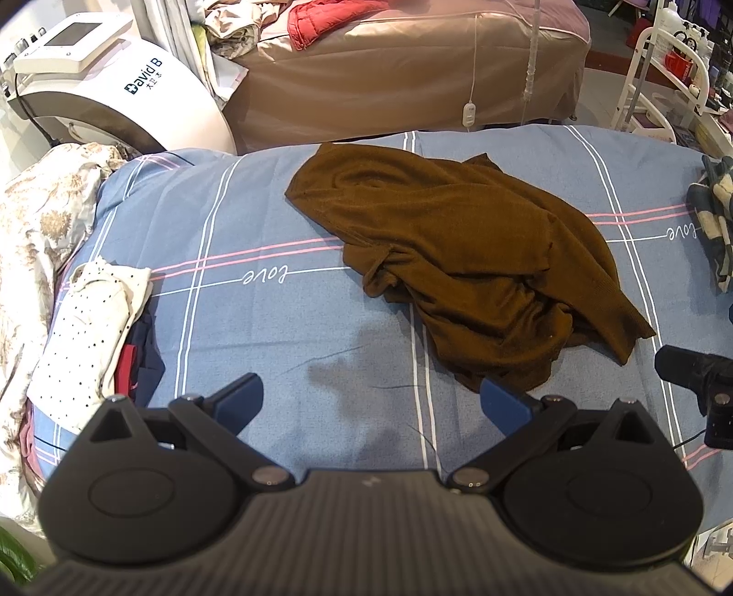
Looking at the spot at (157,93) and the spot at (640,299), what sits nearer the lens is the spot at (640,299).
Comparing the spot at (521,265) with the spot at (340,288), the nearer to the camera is the spot at (521,265).
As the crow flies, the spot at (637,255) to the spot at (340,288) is 40.2 cm.
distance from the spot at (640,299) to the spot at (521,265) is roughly 17.8 cm
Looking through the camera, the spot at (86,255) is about 52.2 cm away.
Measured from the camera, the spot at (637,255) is 34.5 cm away.
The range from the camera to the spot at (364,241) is 41.0 cm.
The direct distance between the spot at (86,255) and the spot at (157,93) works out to 45.9 cm.
